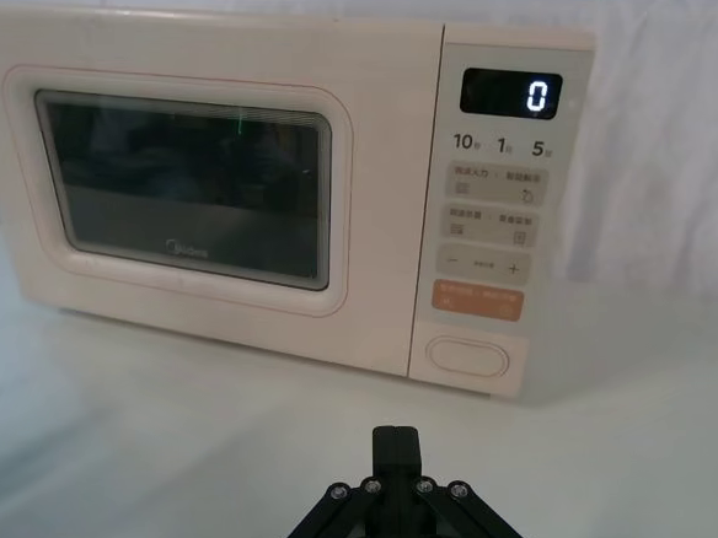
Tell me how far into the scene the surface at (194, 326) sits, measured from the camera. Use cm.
~39.4 cm
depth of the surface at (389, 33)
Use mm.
~264 mm
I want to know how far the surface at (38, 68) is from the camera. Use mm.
~329 mm
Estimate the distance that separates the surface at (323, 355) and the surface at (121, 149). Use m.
~0.209 m
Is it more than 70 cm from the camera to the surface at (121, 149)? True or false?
False
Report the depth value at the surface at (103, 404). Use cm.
~33.9 cm
